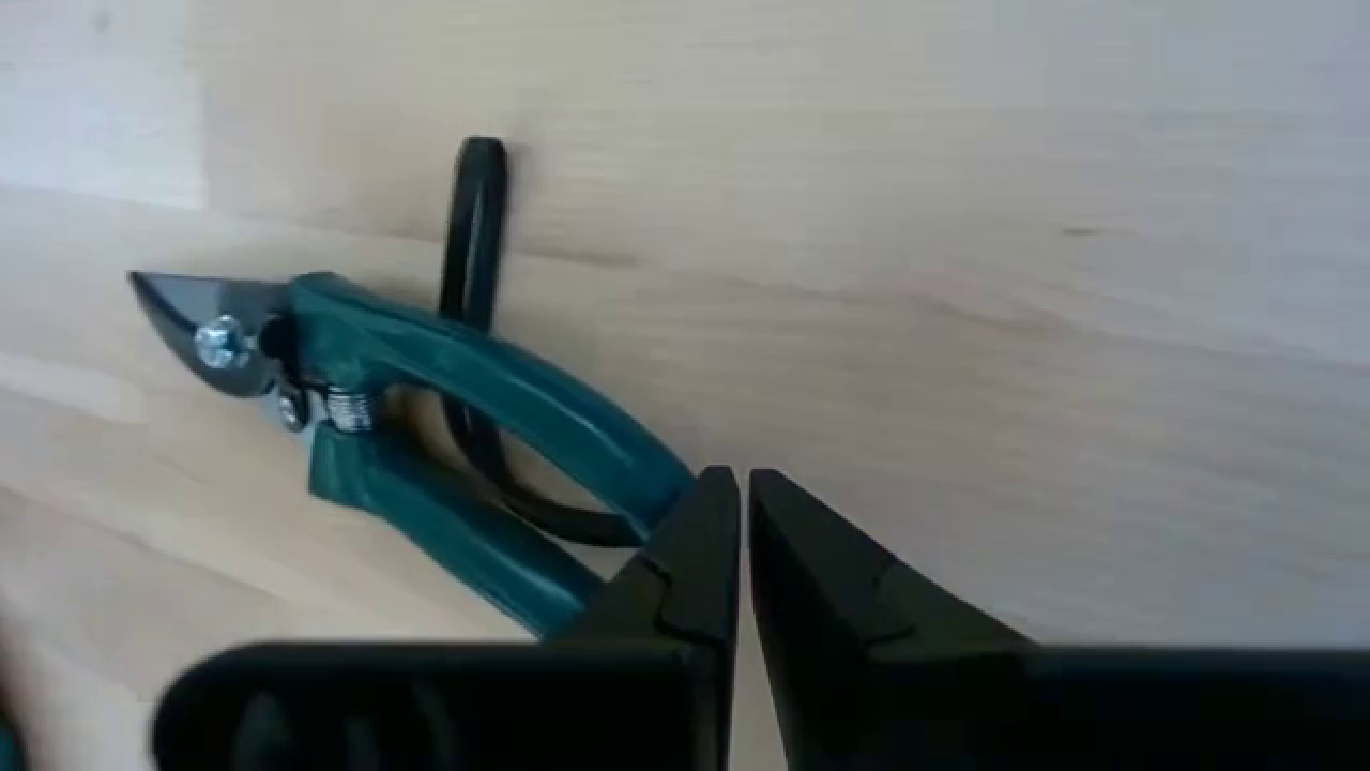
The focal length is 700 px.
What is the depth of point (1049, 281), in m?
0.101
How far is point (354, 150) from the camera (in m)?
0.145
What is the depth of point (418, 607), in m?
0.155
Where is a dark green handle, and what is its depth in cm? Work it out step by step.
Pixel: (373, 474)
Edges: (428, 553), (470, 488)
Apparent size = sqrt((470 - 428)**2 + (553 - 488)**2) = 77 px
Actual size ~ 1.4 cm
Distance = focal length * actual size / apparent size = 700 * 1.4 / 77 = 12.7 cm
